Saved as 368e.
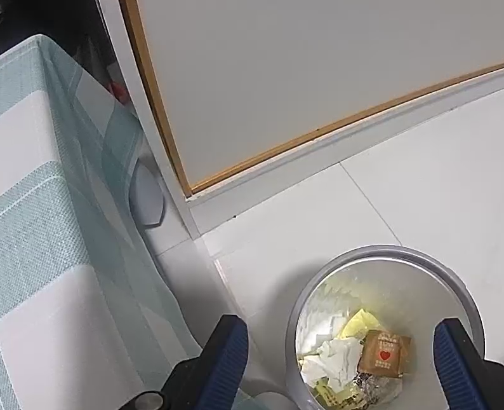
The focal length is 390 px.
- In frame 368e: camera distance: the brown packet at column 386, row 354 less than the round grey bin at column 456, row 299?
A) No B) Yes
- A)
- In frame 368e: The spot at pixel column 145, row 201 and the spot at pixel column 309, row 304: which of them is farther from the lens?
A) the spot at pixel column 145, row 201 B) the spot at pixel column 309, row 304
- A)
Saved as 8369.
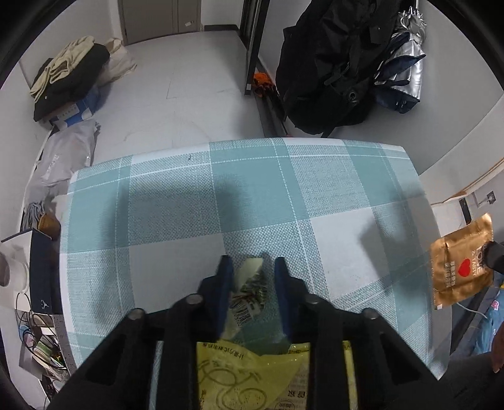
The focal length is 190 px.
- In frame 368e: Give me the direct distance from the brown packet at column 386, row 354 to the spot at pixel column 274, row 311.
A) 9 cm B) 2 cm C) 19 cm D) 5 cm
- C)
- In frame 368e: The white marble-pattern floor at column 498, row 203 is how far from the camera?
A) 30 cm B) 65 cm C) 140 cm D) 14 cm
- B)
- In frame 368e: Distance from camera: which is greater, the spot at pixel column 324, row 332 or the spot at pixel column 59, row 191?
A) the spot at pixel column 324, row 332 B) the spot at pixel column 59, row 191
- A)
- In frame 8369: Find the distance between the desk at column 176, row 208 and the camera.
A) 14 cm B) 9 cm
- A)
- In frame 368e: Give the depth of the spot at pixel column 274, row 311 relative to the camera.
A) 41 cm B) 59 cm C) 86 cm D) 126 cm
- B)
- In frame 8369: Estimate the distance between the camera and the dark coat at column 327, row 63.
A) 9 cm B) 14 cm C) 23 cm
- C)
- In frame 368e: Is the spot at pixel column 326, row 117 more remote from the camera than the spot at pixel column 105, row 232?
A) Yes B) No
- A)
